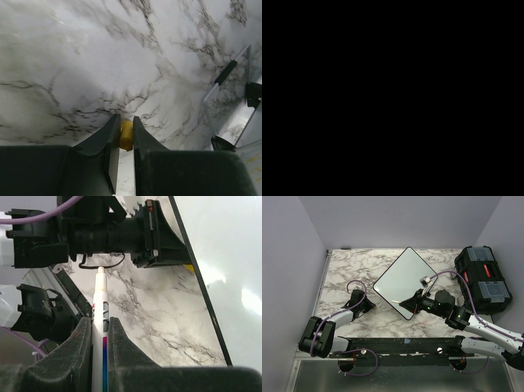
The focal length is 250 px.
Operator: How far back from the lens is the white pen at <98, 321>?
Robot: Roughly 137 millimetres from the viewpoint.
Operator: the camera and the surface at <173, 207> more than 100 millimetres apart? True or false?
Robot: True.
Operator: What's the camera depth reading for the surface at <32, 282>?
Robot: Estimated at 703 millimetres.
